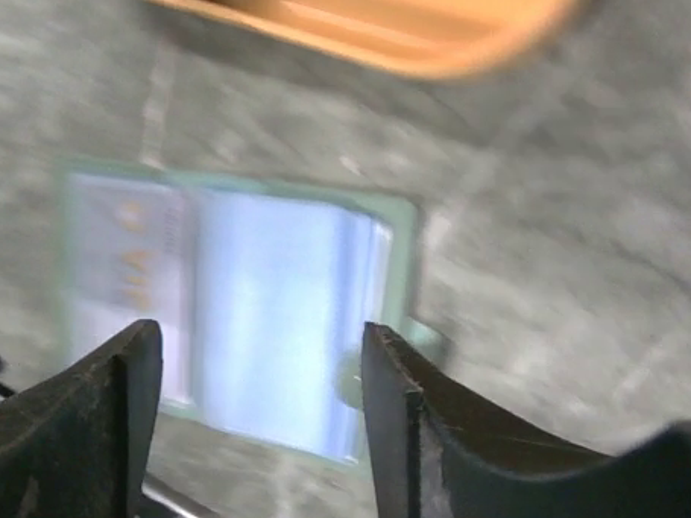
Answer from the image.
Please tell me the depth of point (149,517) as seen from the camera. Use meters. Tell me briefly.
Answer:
0.30 meters or so.
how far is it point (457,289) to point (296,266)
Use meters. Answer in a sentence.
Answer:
It comes to 0.06 meters.
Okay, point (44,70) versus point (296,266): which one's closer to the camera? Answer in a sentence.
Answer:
Point (296,266) is closest.
